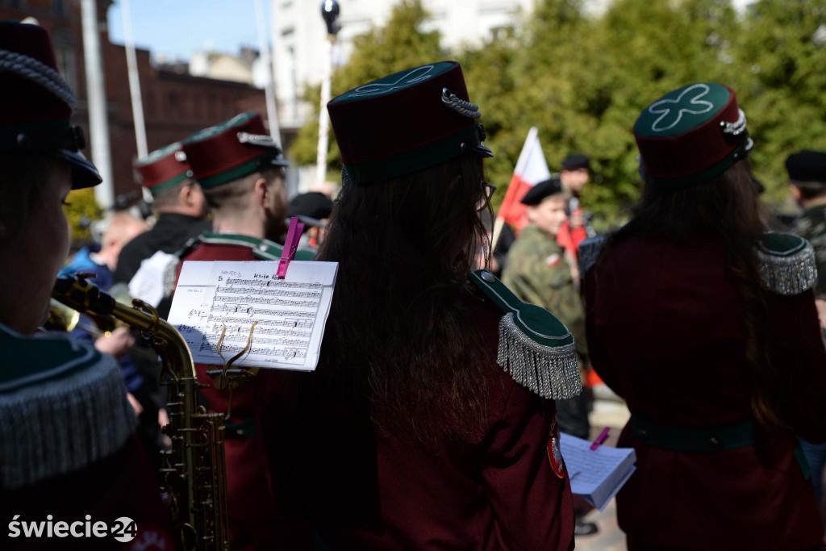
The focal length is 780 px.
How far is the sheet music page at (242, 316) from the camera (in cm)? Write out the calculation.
Endpoints: (168, 314), (329, 314)
Real span ≈ 31.9 cm
Span in pixels = 329 − 168 = 161 px
Depth = focal length × real span ÷ span in pixels = 780 × 31.9 ÷ 161 = 154.5 cm
